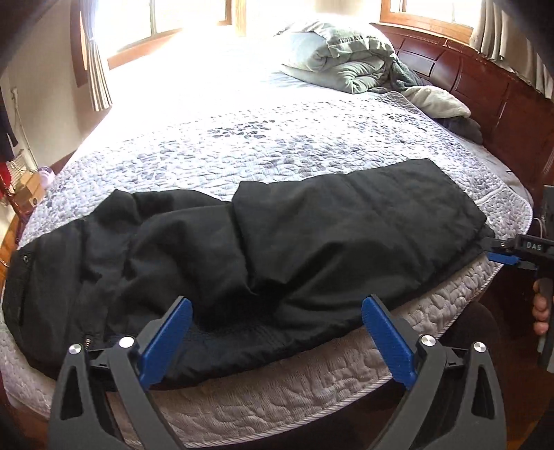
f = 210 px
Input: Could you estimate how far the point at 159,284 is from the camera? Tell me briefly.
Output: Roughly 172 millimeters.
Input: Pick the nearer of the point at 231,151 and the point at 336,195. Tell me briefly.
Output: The point at 336,195.
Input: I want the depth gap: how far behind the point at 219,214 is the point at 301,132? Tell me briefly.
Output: About 249 millimeters further away.
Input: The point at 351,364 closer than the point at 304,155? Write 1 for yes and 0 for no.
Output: 1
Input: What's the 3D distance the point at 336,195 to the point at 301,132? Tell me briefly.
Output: Around 293 millimeters.
